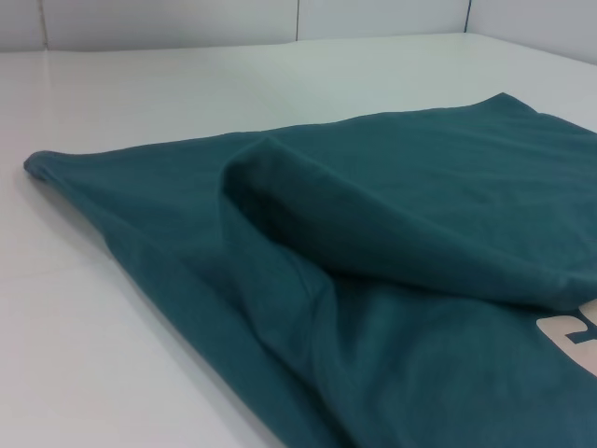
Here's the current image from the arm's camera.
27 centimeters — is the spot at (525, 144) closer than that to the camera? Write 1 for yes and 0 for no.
0
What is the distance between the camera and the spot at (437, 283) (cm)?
30.8 centimeters
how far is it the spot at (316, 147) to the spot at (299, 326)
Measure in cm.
26.5 centimeters
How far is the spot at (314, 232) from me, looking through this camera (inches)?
12.1 inches
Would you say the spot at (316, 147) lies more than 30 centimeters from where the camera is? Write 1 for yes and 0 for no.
1
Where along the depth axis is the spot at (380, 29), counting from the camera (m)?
1.029 meters
